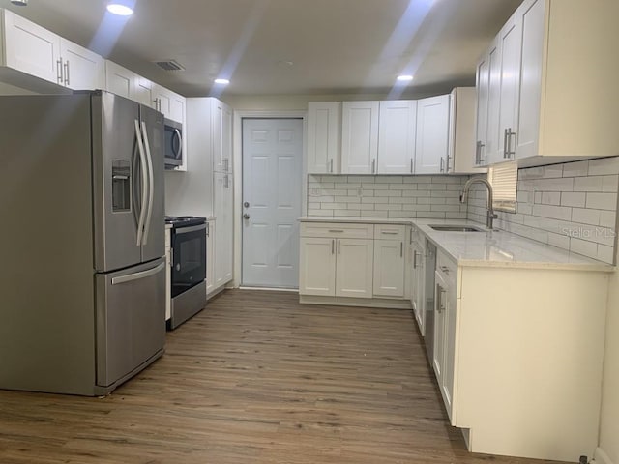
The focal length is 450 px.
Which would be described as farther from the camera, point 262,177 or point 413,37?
point 262,177

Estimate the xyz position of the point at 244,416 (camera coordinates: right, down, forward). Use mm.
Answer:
(-354, 998, 2451)

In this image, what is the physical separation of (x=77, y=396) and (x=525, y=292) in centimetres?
250

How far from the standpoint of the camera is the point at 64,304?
8.58 ft

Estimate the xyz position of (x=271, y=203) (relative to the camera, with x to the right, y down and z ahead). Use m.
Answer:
(-0.47, -0.35, 5.59)

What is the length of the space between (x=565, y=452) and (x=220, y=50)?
346 centimetres

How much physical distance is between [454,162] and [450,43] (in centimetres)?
128

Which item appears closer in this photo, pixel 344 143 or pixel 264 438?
pixel 264 438

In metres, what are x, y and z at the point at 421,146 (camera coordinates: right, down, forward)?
(1.18, -0.91, 4.79)

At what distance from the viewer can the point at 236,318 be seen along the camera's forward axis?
4.34m

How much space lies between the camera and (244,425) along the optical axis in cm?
235

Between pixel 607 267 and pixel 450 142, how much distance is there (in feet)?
9.04

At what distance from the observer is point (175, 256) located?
12.8 ft

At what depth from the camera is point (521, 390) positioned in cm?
207

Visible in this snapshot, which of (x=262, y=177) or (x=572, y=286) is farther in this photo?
(x=262, y=177)

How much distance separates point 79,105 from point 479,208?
3.61m

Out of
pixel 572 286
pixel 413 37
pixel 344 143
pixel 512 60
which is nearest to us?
pixel 572 286

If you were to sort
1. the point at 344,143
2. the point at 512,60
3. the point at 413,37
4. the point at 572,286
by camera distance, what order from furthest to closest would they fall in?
the point at 344,143
the point at 413,37
the point at 512,60
the point at 572,286

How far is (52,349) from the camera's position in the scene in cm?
264

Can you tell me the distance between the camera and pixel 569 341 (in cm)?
202

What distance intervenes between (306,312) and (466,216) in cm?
214

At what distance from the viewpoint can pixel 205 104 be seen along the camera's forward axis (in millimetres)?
4699

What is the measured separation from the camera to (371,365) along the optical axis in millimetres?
3188
